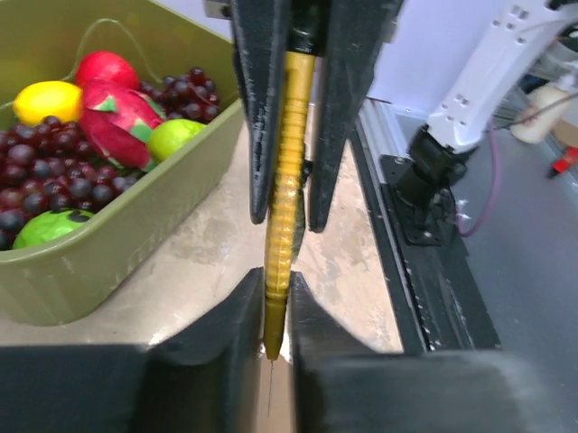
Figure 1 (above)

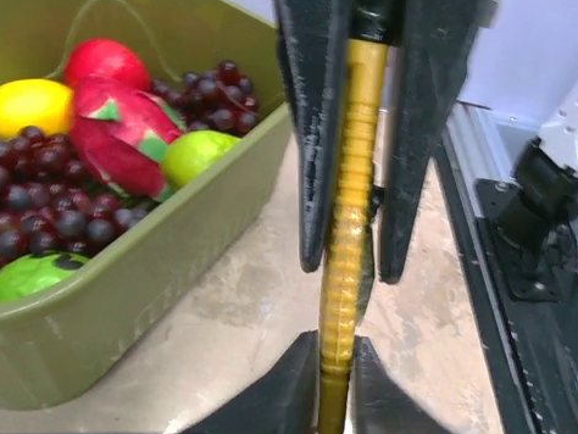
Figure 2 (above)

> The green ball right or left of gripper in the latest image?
left
